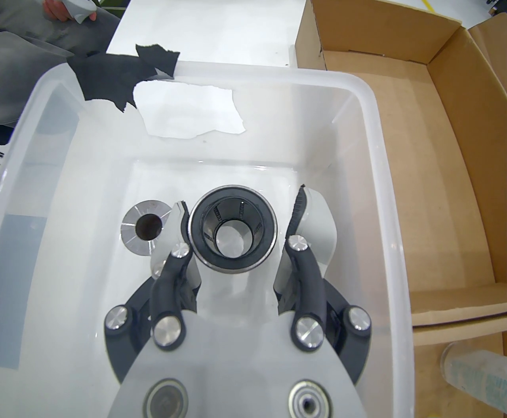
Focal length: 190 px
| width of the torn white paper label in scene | 2.8 inches |
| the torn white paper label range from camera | 5.4 inches |
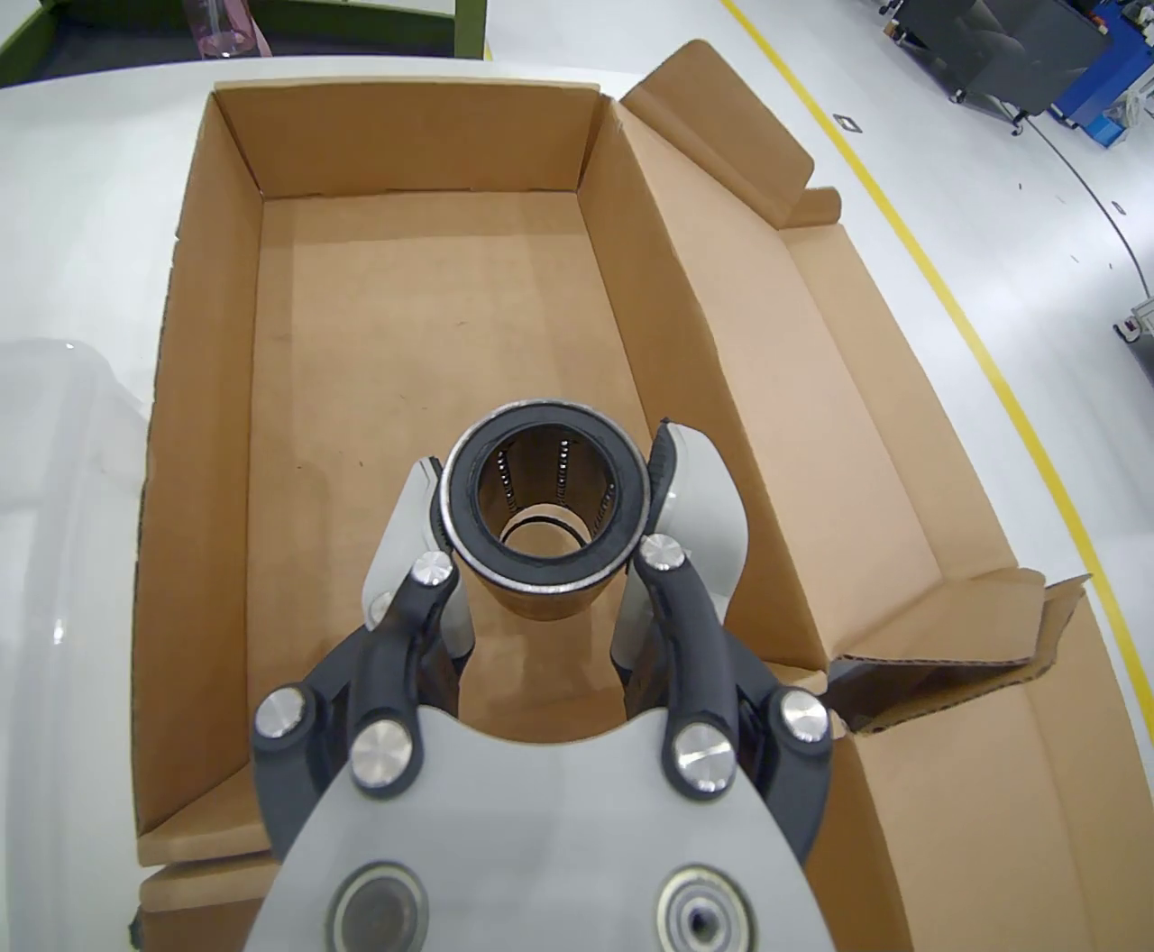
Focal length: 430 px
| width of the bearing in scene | 2.0 inches |
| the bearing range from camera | 4.0 inches |
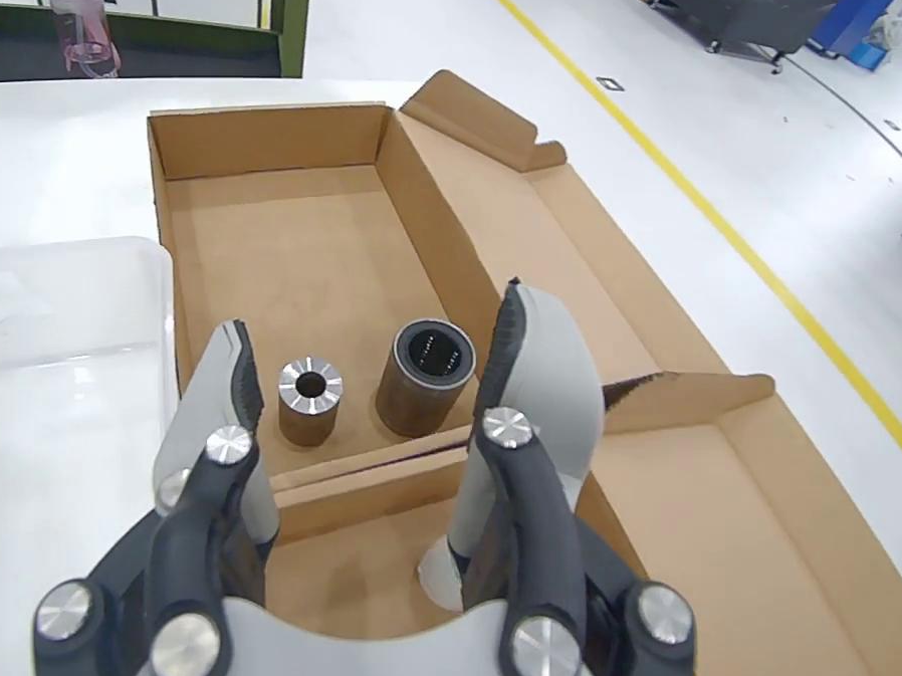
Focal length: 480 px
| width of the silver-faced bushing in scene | 1.4 inches |
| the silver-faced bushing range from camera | 11.2 inches |
